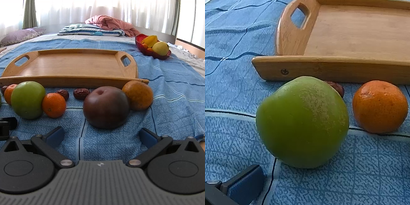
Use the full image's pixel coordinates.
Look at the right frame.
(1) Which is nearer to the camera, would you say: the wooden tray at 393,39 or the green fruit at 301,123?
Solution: green fruit
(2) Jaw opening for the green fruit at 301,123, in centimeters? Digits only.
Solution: 5.4
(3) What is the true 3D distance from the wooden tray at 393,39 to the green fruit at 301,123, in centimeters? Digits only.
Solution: 21.7
